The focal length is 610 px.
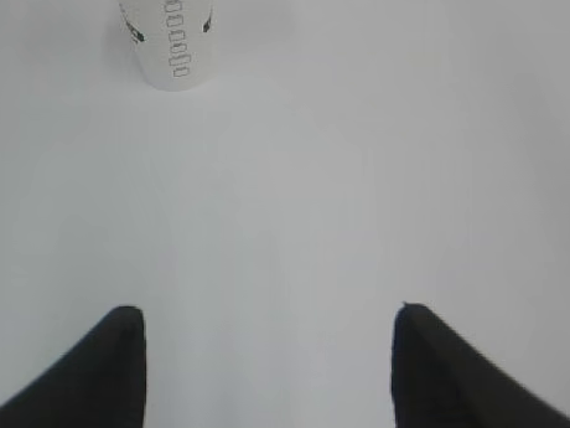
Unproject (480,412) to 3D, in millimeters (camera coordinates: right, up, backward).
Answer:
(26, -26, -85)

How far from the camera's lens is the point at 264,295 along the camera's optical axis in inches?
15.33

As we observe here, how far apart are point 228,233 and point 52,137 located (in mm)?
168

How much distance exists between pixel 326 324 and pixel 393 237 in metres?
0.081

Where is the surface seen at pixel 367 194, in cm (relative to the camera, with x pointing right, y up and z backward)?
(5.9, 1.4, -44.0)

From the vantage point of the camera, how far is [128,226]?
0.419 meters

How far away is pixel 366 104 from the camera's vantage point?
0.495m

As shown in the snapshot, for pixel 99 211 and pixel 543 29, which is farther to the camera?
pixel 543 29

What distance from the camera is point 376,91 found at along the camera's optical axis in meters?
0.504

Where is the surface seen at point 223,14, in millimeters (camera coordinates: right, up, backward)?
(-57, 187, -562)

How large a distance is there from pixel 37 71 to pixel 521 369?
1.416 feet

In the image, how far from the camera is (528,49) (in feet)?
1.760

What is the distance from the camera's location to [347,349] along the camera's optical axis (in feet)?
1.213

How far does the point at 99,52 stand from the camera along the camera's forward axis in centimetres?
52.7

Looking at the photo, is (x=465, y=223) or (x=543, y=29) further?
(x=543, y=29)

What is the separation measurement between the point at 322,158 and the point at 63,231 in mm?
194

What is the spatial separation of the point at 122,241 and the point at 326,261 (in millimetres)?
139

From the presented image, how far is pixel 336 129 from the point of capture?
0.479 meters

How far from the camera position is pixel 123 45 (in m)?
0.534

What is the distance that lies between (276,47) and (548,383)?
1.107 ft
